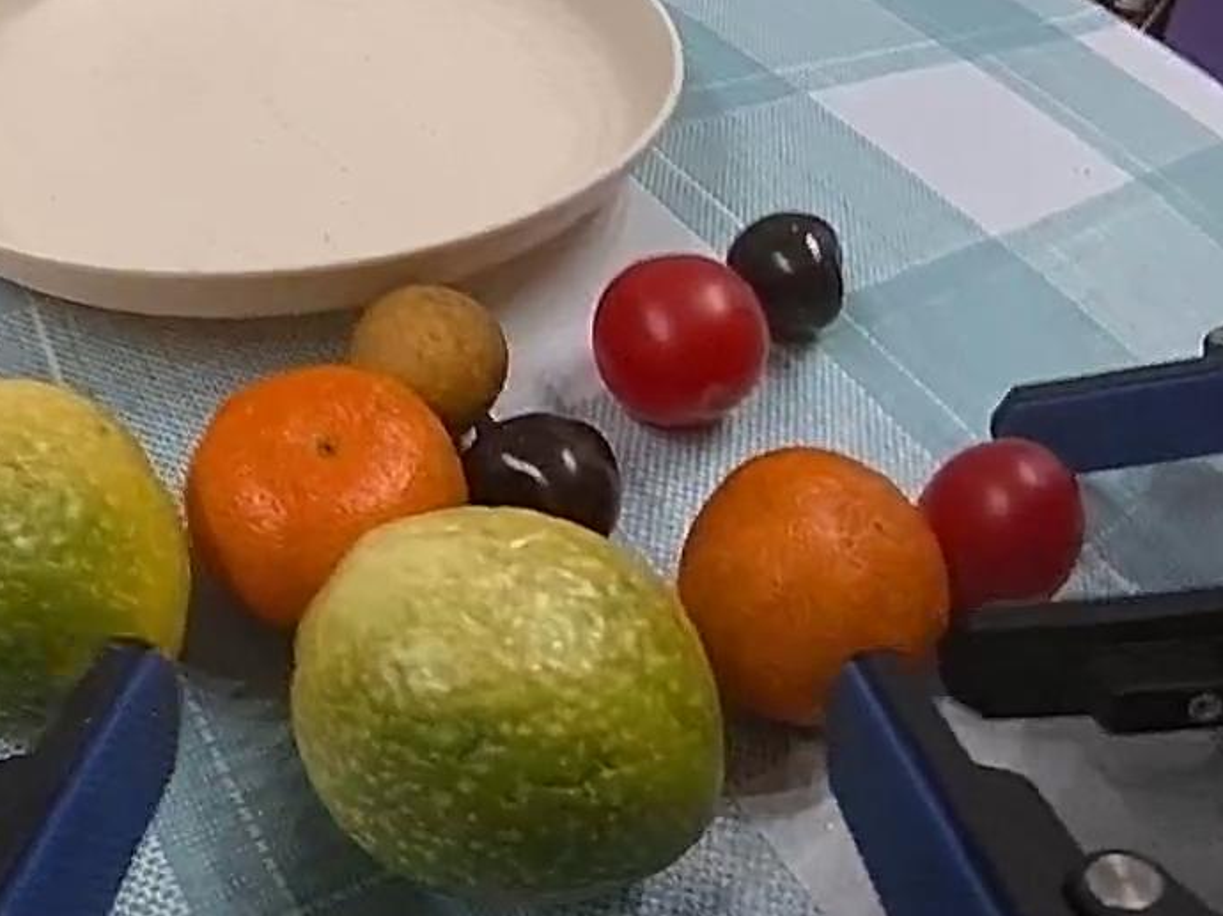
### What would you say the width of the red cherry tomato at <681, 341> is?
Close to 3.5 centimetres.

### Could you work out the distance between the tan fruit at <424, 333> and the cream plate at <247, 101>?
~12.1 centimetres

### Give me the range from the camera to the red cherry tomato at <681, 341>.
Around 20.5 centimetres.

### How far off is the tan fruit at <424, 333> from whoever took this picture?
19.9 centimetres or so.

